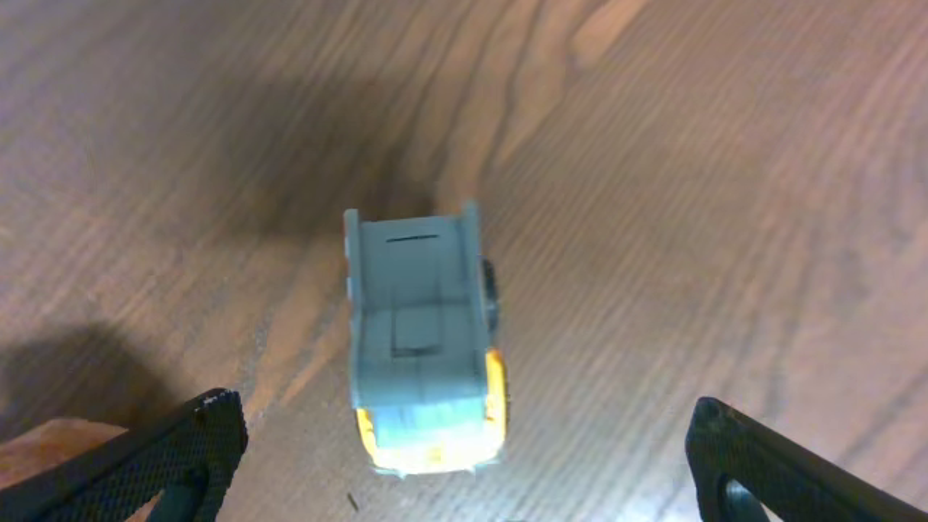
Determine how far the end effector tips are from the yellow truck at x=428, y=348.
A. 0.039m
B. 0.060m
B
